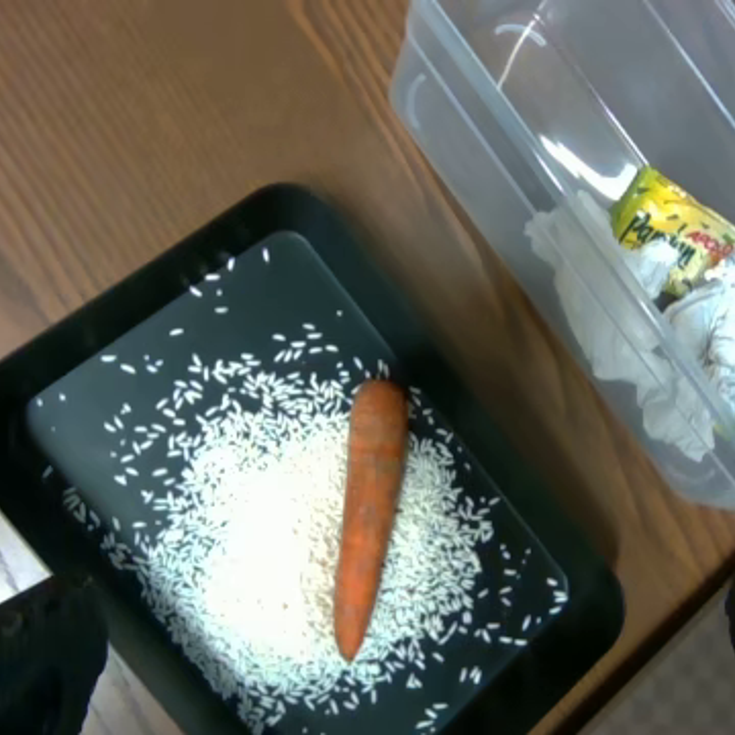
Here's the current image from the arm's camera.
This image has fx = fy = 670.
[request] Approach-axis distance from fingertips to the carrot at (368,511), please. Tell me briefly.
[reply] Around 17.8 cm forward.
[request] So how far away from us is the wrapper at (684,235) in this picture? Tell me briefly.
[reply] About 34.9 cm.
[request] What's the approach distance from the fingertips to the black tray at (1,429)? Tell me briefly.
[reply] That'd be 17.8 cm.
[request] What's the sideways correction so the jaws line up with the wrapper at (684,235)? Tell me briefly.
[reply] About 14.4 cm right, I think.
[request] what sideways move puts the gripper in line with the carrot at (368,511)? Tell me briefly.
[reply] 2.0 cm left or so.
[request] Estimate the left/right move needed to align the gripper with the black tray at (1,429). Tell me briefly.
[reply] Around 18.1 cm left.
